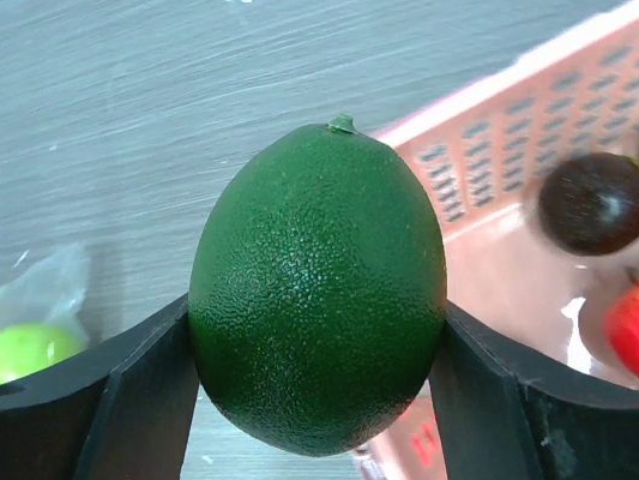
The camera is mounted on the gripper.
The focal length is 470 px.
Query: From this vantage point, how far off is the pink lattice basket at (543, 123)? Round it.
Result: ~25 centimeters.
Query: From this vantage point, how far off is the dark green oval toy fruit at (318, 255)? Round it.
Result: ~10 centimeters.
Query: From this vantage point, how far off is the spot at (289, 246)? Round it.
Result: ~10 centimeters.
Query: From this vantage point, how far off is the spot at (96, 51)? Round it.
Result: ~51 centimeters.
Query: From this vantage point, how far off is the spot at (19, 179)? Round it.
Result: ~52 centimeters.
Query: From this vantage point, how far off is the spot at (616, 187)? Round it.
Result: ~26 centimeters.
